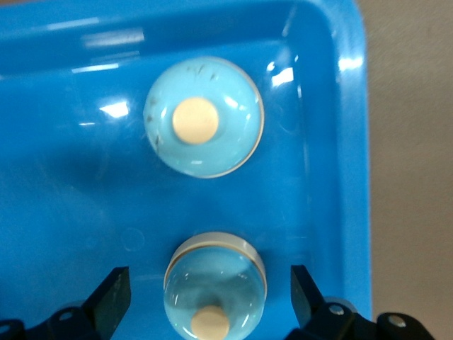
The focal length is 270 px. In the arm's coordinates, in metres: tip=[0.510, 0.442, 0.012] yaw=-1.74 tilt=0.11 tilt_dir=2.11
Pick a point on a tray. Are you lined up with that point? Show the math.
Tray: pixel (92, 205)
Where the gripper would land: (210, 270)
Error right in the image ≈ -0.076 m
Error up in the image ≈ 0.037 m
Image right, in the arm's axes = (cos(yaw), sin(yaw)) = (cos(-1.74), sin(-1.74)) = (-0.168, -0.986)
Image up, in the arm's axes = (-sin(yaw), cos(yaw)) = (0.986, -0.168)
Move = error right × image right + error up × image up = -0.076 × (-0.168, -0.986) + 0.037 × (0.986, -0.168) = (0.049, 0.069) m
Goal = tip + move = (0.510, 0.442) + (0.049, 0.069) = (0.559, 0.511) m
Length of the move = √(0.049² + 0.069²) = 0.085 m
Lined up (within 0.02 m)? 0.085 ≥ 0.02, so no
